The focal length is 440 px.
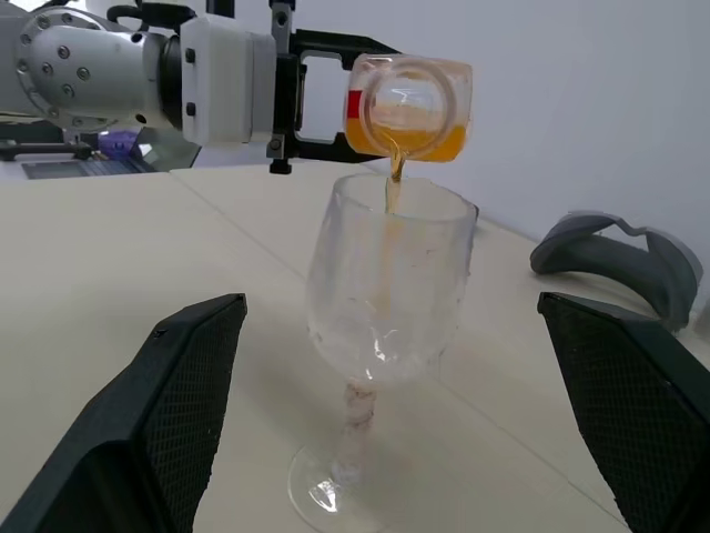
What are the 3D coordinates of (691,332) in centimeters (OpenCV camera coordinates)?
(37.7, 7.2, 47.7)

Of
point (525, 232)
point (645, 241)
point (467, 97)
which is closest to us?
point (467, 97)

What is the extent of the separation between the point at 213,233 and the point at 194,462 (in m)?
0.471

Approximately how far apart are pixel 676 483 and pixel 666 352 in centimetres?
1.9

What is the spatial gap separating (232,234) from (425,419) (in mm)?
326

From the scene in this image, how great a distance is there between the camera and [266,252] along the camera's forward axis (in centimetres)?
49.6

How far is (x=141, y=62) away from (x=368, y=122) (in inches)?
4.47

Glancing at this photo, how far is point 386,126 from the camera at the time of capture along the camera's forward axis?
0.184 m

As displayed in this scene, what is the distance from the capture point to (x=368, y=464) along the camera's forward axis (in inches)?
10.41

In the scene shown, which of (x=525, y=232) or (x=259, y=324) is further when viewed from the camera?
(x=525, y=232)

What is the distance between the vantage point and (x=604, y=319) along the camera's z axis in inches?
3.14

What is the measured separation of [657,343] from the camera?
2.80 inches

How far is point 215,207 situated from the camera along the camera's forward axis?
59.4 cm

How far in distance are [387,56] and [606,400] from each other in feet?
0.522

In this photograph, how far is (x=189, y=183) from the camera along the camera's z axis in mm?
662

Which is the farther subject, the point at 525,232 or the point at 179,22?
the point at 525,232

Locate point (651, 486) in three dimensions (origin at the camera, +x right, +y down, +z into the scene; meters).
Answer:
(0.046, 0.033, 0.066)

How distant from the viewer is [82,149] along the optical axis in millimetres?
1073

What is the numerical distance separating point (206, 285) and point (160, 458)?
1.218 ft

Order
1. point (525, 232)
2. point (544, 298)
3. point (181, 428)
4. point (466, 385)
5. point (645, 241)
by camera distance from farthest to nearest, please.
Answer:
point (525, 232) → point (645, 241) → point (466, 385) → point (544, 298) → point (181, 428)

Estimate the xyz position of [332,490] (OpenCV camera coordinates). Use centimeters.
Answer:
(-1.0, 12.6, 24.6)

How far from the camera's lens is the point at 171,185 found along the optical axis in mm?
642
